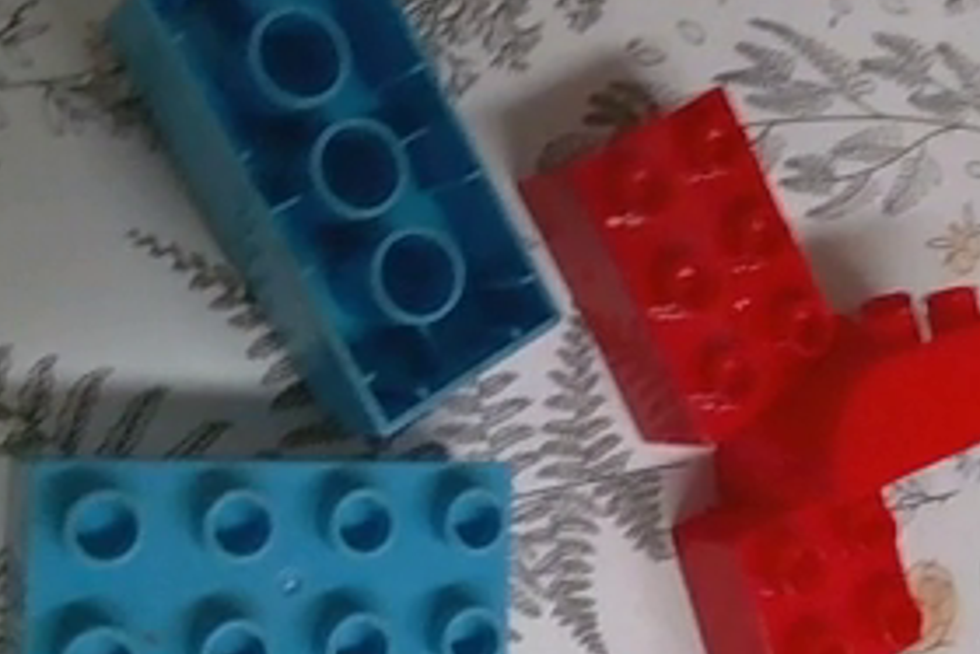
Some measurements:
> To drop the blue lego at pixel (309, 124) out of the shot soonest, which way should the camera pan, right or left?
right
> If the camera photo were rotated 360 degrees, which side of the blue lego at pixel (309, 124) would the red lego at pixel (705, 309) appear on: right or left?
right
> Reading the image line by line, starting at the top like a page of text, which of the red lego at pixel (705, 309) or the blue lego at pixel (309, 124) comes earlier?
the blue lego
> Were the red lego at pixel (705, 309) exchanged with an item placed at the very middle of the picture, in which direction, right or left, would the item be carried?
right
